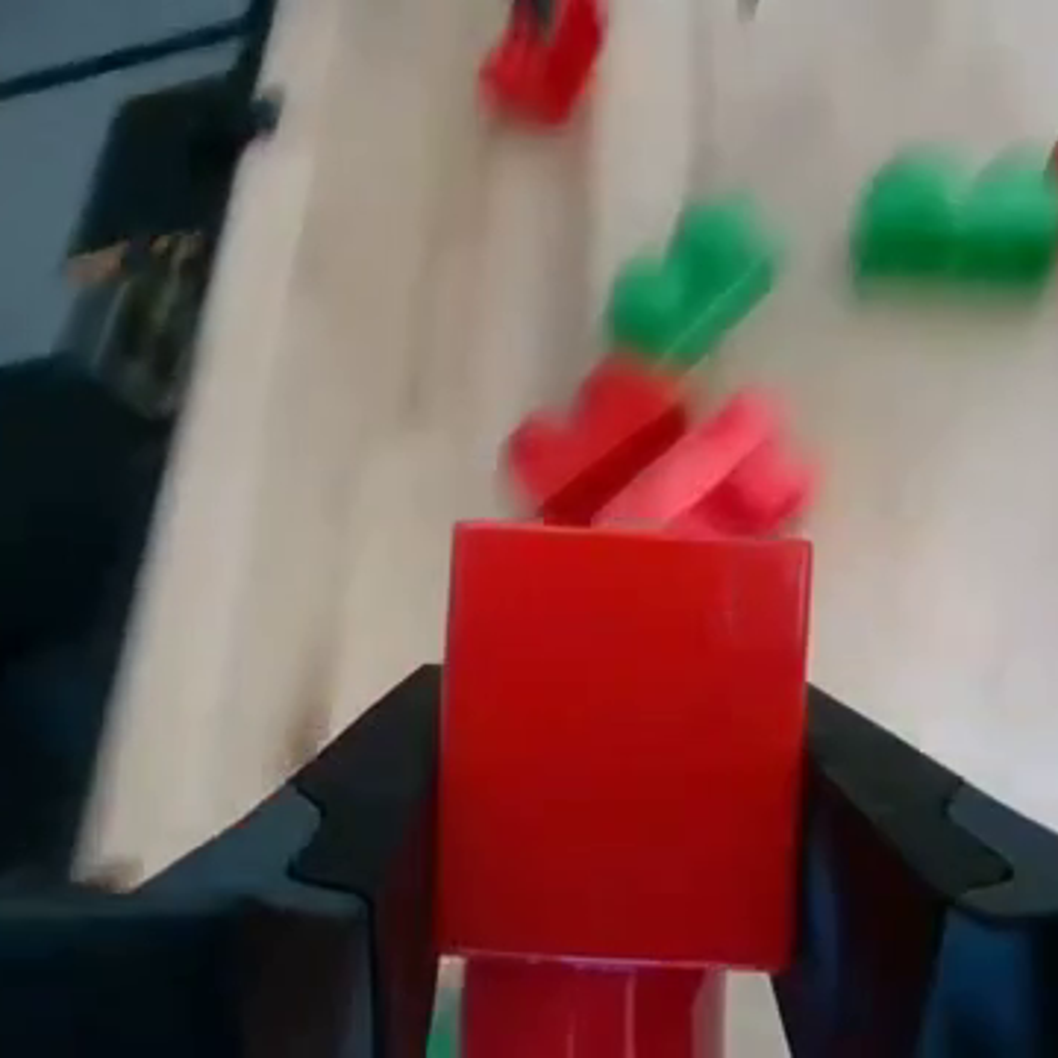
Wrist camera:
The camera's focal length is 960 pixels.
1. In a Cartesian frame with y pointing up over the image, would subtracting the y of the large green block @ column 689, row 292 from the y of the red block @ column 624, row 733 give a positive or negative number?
negative
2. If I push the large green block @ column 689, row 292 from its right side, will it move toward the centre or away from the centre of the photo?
toward the centre
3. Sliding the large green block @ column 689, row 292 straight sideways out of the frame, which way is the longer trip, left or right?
left
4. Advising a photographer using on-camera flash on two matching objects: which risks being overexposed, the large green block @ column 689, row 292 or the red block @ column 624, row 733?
the red block
